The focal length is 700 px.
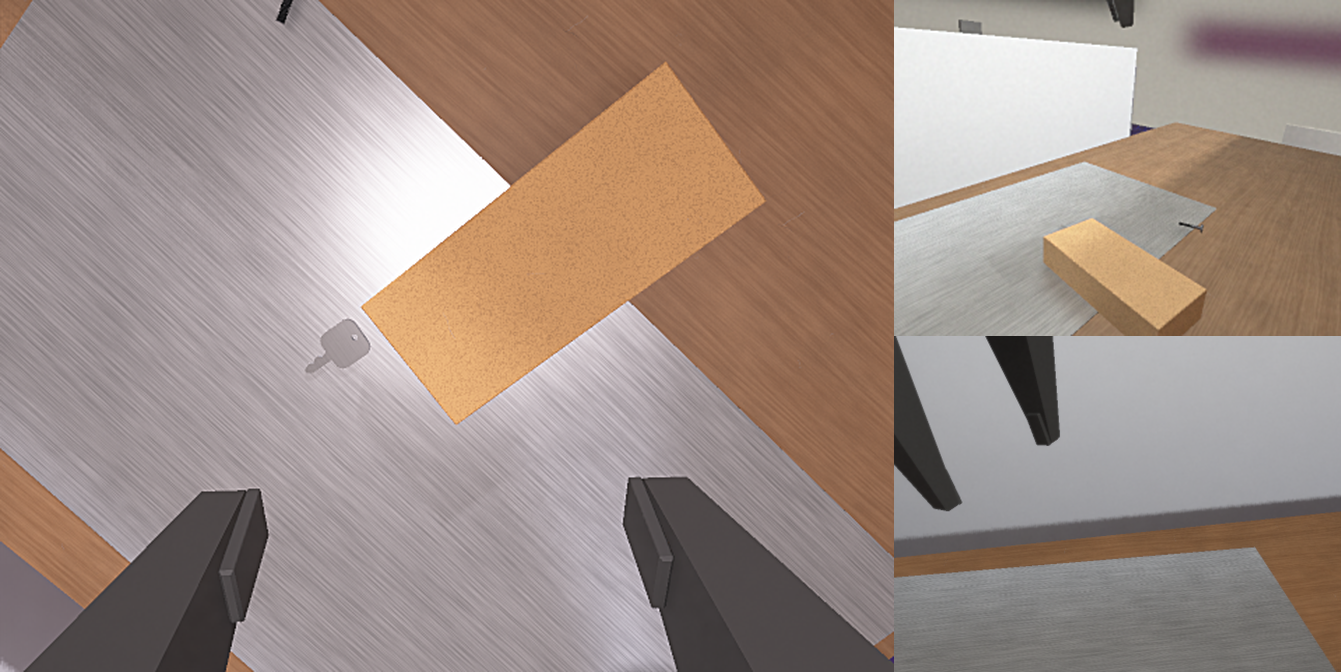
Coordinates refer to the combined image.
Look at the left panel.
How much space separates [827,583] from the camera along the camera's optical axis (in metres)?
0.431

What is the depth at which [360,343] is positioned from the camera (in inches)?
16.91

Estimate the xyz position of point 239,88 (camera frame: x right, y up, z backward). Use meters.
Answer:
(-0.121, 0.143, -0.409)

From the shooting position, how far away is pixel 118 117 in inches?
16.55

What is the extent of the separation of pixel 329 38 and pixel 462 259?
0.150m

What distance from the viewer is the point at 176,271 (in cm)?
43.7

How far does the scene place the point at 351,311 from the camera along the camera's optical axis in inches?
16.91

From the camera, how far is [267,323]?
0.437 metres

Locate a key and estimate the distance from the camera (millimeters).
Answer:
[340, 346], 431 millimeters

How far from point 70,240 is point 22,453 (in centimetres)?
15.4

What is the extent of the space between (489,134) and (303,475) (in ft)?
0.797

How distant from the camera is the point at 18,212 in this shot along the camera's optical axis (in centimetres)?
44.1

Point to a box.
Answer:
(564, 245)

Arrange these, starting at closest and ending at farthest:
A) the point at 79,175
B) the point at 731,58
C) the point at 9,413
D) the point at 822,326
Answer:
the point at 731,58
the point at 822,326
the point at 79,175
the point at 9,413

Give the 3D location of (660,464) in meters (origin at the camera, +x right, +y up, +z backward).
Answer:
(0.129, -0.078, -0.427)

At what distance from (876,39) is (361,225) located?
293 millimetres

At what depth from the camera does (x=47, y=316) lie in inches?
17.87

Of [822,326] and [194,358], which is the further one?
[194,358]

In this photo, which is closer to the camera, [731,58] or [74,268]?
[731,58]
